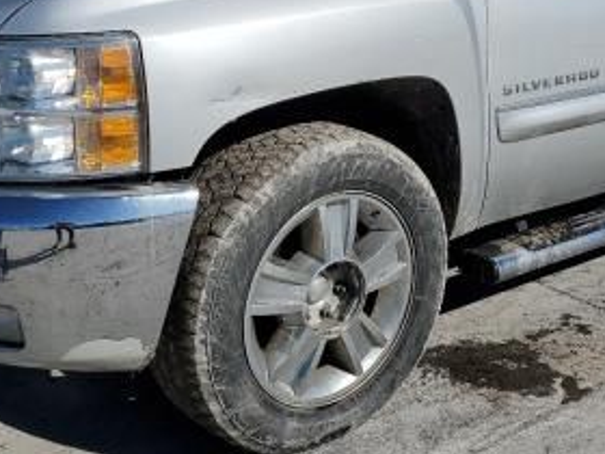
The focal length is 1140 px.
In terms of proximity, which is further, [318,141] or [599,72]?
[599,72]

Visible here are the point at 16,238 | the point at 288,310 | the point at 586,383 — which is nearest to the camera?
the point at 16,238

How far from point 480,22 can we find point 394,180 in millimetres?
517

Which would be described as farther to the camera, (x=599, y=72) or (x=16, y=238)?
(x=599, y=72)

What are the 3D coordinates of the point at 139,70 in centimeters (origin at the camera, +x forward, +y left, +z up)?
(248, 35, 34)

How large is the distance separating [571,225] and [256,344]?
128 cm

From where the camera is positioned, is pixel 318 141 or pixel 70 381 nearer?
pixel 318 141

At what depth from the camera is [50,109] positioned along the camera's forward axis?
247 cm

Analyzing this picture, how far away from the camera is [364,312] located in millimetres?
3157

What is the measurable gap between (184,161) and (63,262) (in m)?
0.35

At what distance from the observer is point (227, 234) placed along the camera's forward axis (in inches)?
105

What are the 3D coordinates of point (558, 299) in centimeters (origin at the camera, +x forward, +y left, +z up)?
(413, -93, -26)

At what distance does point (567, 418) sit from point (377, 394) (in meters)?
0.56

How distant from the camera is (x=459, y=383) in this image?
348 centimetres

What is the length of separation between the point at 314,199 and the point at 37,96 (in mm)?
737

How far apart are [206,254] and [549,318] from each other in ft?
5.56

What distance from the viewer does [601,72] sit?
3.45 metres

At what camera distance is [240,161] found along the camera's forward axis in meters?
2.75

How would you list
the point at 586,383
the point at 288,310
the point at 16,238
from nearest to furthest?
1. the point at 16,238
2. the point at 288,310
3. the point at 586,383

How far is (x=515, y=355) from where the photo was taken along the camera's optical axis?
12.1 ft

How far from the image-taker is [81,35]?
2442mm

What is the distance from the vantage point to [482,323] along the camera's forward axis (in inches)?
154

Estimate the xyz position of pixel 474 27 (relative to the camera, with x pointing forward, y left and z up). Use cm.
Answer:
(308, -47, 55)
